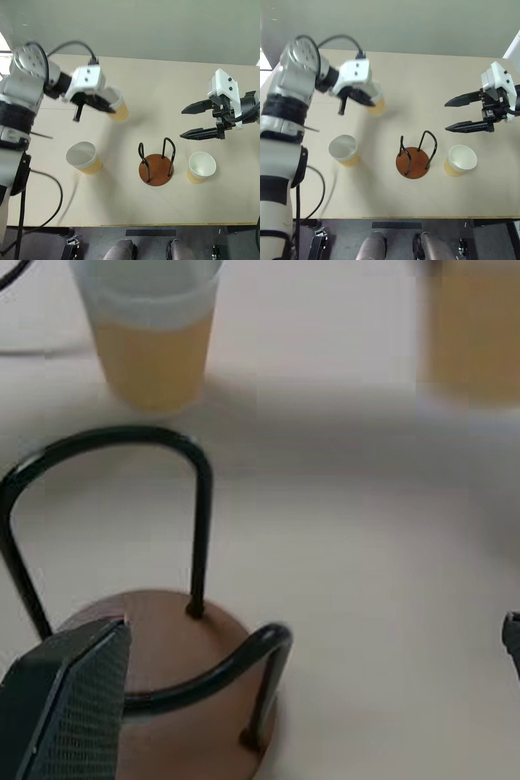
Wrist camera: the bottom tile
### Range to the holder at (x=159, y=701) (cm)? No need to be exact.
16

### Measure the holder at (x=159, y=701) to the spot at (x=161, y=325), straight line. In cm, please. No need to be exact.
21

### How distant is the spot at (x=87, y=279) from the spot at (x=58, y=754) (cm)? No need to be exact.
28

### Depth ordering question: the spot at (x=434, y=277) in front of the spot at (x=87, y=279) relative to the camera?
yes

